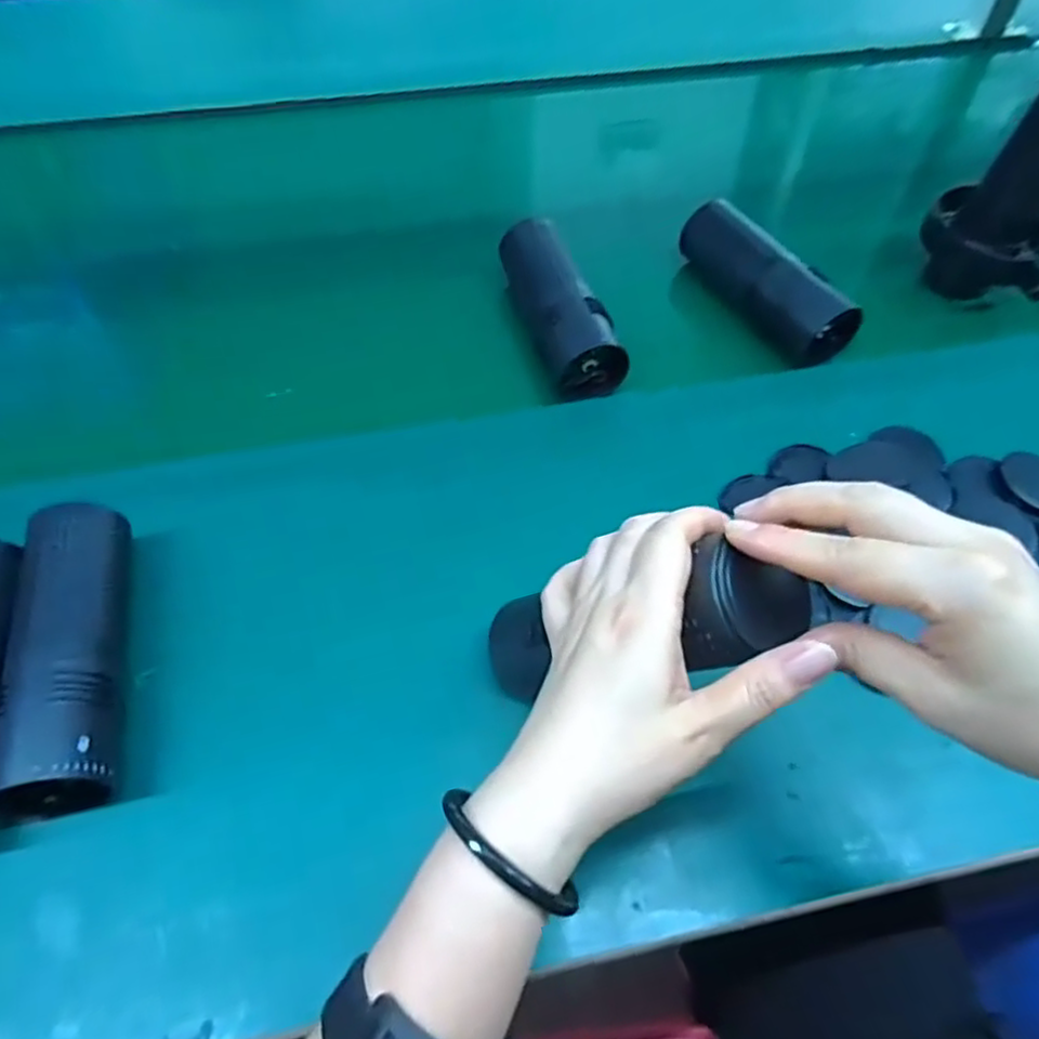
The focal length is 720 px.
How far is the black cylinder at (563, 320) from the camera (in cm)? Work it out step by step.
Edges: (519, 221), (606, 396)
True span ≈ 15.4 cm
Apparent span = √((606 - 519)² + (396 - 221)²) = 195 px
Depth = focal length · true span / apparent span = 720 · 15.4 / 195 = 56.9 cm
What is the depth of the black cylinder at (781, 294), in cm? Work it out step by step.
Edges: (685, 222), (844, 349)
True span ≈ 16.3 cm
Apparent span = √((844 - 685)² + (349 - 222)²) = 203 px
Depth = focal length · true span / apparent span = 720 · 16.3 / 203 = 57.8 cm
